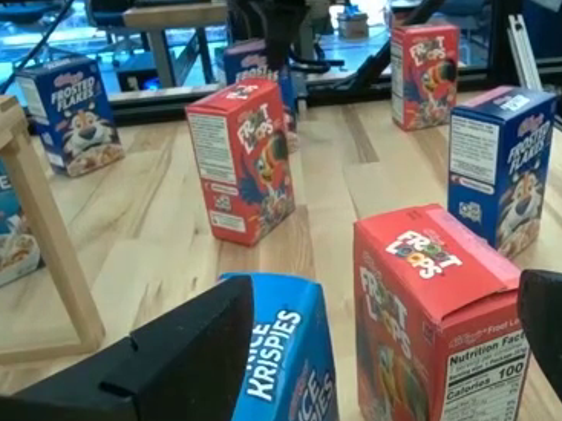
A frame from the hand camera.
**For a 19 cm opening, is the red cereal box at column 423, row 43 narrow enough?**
Yes

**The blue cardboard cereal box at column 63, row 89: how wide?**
Roughly 8.5 cm

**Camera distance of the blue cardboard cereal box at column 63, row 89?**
Roughly 56.0 cm

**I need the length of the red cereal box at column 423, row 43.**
Roughly 12.8 cm

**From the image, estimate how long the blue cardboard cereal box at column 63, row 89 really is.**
Roughly 12.9 cm

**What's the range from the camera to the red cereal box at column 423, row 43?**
Roughly 60.5 cm

